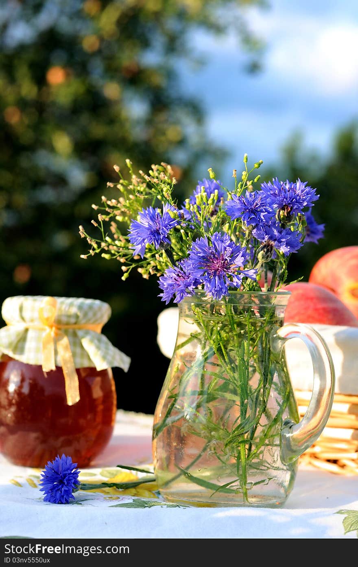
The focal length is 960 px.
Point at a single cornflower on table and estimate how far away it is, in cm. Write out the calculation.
Location: (71, 483)
Opposite edges: (40, 481), (155, 479)
Apparent size = sqrt((155 - 40)^2 + (481 - 479)^2) = 115 px
True size ≈ 8.9 cm
Distance = focal length * true size / apparent size = 960 * 8.9 / 115 = 74.3 cm
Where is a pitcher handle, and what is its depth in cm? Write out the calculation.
Location: (319, 392)
Opposite edges: (293, 461), (311, 326)
Apparent size = sqrt((311 - 293)^2 + (461 - 326)^2) = 136 px
True size ≈ 10.3 cm
Distance = focal length * true size / apparent size = 960 * 10.3 / 136 = 72.7 cm
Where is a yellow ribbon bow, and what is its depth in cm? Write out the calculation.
Location: (61, 346)
Opposite edges: (49, 296), (73, 403)
Apparent size = sqrt((73 - 49)^2 + (403 - 296)^2) = 110 px
True size ≈ 9.8 cm
Distance = focal length * true size / apparent size = 960 * 9.8 / 110 = 85.5 cm
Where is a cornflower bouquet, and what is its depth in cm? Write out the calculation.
Location: (216, 321)
Opposite edges: (210, 171), (239, 503)
Apparent size = sqrt((239 - 210)^2 + (503 - 171)^2) = 333 px
True size ≈ 25.1 cm
Distance = focal length * true size / apparent size = 960 * 25.1 / 333 = 72.4 cm
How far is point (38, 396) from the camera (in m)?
0.846
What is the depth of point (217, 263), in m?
0.690
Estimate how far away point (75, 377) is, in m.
0.844
